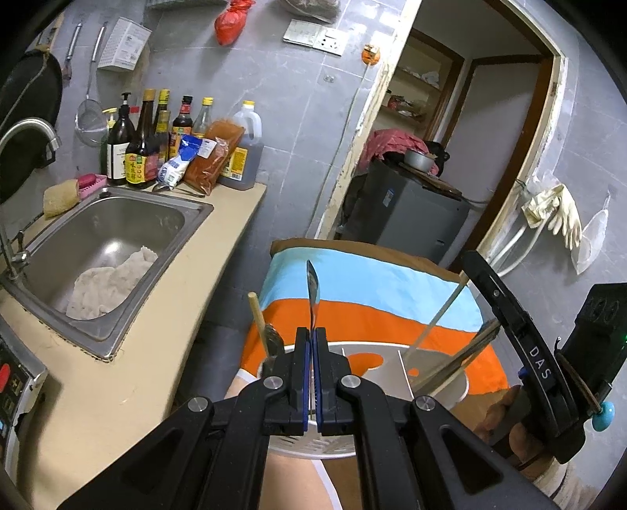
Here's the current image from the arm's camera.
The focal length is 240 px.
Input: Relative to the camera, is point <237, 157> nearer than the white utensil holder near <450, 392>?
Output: nope
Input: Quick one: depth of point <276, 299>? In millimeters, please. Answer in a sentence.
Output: Measured from the camera, point <276, 299> is 364mm away.
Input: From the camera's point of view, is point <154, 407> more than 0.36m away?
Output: nope
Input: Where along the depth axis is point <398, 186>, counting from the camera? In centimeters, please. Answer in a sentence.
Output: Along the camera's viewing axis, point <398, 186> is 111.8cm out.
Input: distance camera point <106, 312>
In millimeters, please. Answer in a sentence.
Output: Relative to the camera, point <106, 312> sits at a depth of 345mm.
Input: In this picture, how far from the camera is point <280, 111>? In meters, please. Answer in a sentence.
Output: The camera sees point <280, 111> at a depth of 0.575m.
